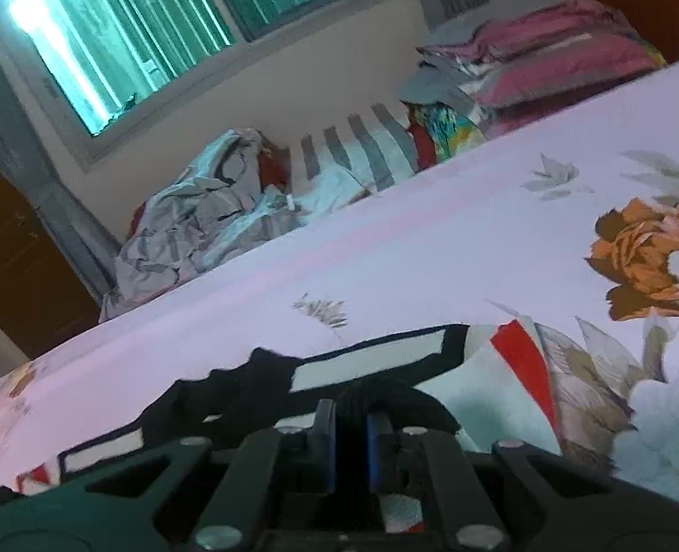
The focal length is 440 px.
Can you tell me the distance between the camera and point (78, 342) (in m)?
0.551

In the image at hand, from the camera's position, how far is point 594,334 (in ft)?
0.747

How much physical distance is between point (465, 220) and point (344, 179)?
2.950 feet

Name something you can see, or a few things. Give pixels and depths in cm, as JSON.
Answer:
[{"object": "sheet", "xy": [420, 234], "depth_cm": 37.3}]

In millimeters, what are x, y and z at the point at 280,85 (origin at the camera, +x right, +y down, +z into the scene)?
(-237, -757, 1630)

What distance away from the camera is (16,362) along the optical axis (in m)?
2.184

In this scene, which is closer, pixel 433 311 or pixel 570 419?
pixel 570 419

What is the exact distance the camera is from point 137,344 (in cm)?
46.2

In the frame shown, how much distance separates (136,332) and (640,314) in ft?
1.639

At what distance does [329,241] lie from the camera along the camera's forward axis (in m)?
0.430

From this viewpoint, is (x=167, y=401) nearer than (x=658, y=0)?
Yes

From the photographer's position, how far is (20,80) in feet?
4.687

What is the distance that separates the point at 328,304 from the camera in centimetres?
36.0

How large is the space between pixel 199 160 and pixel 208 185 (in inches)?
6.59

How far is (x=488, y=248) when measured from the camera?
32.3 centimetres

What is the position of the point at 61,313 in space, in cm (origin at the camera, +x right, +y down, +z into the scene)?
(-148.2, 17.4, 201.3)

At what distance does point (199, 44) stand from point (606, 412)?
230.2 centimetres

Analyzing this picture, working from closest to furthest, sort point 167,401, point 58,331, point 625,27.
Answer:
1. point 167,401
2. point 625,27
3. point 58,331
